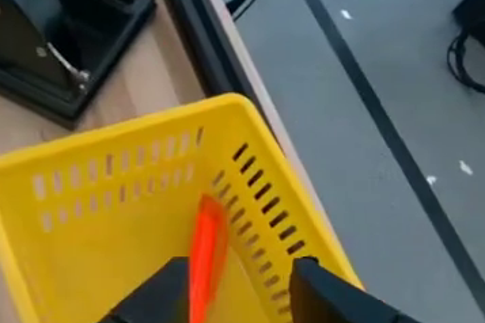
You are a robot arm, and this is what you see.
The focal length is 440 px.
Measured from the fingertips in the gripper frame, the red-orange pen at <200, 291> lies 12 mm to the left, 50 mm down and 73 mm forward.
